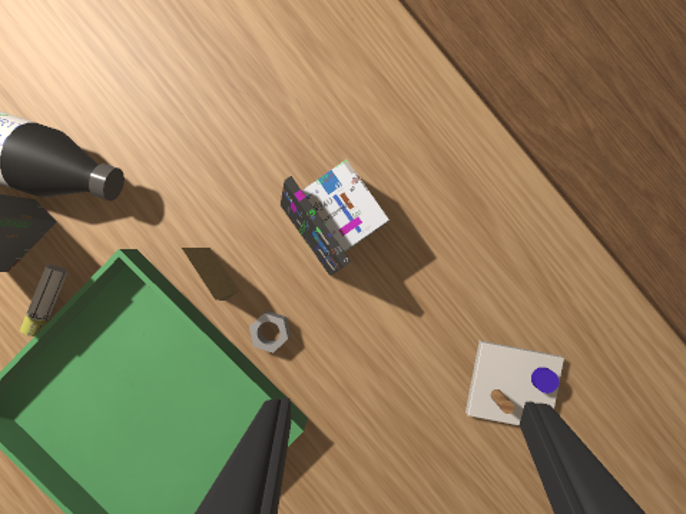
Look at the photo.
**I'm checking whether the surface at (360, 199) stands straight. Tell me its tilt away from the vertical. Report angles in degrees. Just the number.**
90

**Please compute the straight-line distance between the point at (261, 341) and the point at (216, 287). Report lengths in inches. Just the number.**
3

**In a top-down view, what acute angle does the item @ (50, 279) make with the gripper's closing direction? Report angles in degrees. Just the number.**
68

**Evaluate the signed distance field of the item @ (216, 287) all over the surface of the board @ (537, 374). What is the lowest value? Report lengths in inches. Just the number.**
9

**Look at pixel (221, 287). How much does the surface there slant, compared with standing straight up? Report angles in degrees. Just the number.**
0

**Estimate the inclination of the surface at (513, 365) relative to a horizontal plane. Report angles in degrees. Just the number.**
0

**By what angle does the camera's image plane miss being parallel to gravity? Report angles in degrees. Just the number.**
87

